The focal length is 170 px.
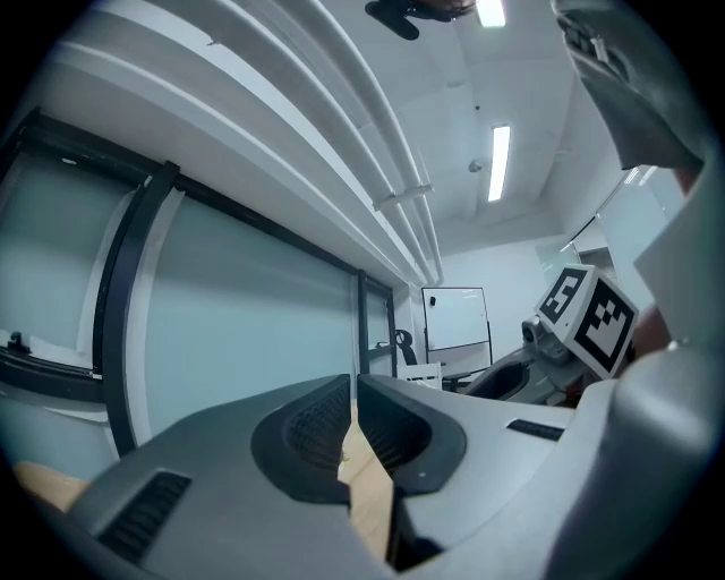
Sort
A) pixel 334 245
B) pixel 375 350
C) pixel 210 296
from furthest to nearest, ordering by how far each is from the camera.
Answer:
1. pixel 375 350
2. pixel 334 245
3. pixel 210 296

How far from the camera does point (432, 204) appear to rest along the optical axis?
261.5 centimetres

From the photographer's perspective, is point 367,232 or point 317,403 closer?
point 317,403

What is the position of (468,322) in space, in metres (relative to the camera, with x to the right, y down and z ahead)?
(1.691, 0.486, 2.317)

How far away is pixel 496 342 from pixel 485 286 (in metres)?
1.024

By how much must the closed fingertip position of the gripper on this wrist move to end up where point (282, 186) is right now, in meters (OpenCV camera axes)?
(-0.356, -0.536, 0.562)

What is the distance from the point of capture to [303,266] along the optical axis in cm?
119.8

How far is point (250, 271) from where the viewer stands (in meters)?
0.843

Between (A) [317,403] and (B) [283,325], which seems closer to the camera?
(A) [317,403]

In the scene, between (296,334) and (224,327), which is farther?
(296,334)

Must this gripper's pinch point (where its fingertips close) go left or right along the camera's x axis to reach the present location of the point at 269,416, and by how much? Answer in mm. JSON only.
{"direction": "left", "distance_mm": 44}

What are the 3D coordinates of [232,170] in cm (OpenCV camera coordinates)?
(-53.2, -51.2, 53.1)

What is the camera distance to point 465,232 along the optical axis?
3.057 metres

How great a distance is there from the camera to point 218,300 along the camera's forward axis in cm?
66.9

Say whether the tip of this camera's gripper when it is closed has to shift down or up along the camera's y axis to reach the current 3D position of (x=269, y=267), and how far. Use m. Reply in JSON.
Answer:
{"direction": "up", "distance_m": 0.192}

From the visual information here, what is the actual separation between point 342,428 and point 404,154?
1.055m

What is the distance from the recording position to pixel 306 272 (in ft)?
4.019

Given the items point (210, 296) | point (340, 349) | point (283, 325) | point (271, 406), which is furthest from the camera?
point (340, 349)

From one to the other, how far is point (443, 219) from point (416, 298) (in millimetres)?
1742

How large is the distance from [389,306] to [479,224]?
2.599 meters

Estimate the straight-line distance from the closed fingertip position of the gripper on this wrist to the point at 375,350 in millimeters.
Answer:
1915

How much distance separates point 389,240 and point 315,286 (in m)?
0.874

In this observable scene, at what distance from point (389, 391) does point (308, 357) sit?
1160mm

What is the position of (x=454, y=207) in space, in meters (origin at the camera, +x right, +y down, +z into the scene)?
(1.753, -1.509, 2.660)

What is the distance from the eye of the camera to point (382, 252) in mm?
1798

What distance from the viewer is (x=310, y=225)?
3.294ft

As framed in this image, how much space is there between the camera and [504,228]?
8.528ft
